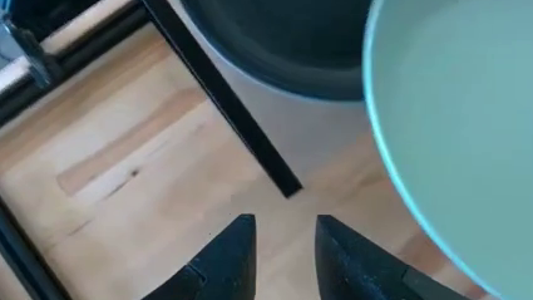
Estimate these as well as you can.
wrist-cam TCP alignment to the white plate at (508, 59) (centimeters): right: 11 and up: 4
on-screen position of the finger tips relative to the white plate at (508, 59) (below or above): below
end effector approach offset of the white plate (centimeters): 10
